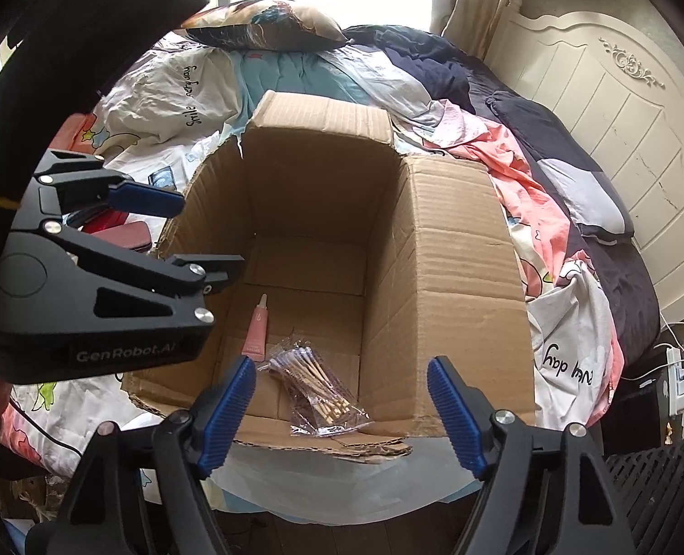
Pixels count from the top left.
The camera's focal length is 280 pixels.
Q: How far is the spot at (238, 99) from where the picture was taken? Roughly is fine.
A: 18 inches
Q: Estimate how far from the lens the spot at (176, 329) is. Roughly is fine.
A: 3 inches
Q: What depth would a depth sensor at the camera report for the spot at (513, 155)? Roughly is fine.
A: 20 inches
Q: Check which of the spot at (324, 188) and the spot at (421, 287) is farther from the camera.
A: the spot at (324, 188)
Q: The spot at (334, 238) and the spot at (388, 125): which of them is farther from the lens?
A: the spot at (334, 238)
Q: Distance between the spot at (513, 155) and the spot at (334, 238) please
Roughly is fine.
A: 19 inches
Q: Length of the straight line joining the spot at (176, 329) and the spot at (388, 125)? Roughly is fine.
A: 11 inches
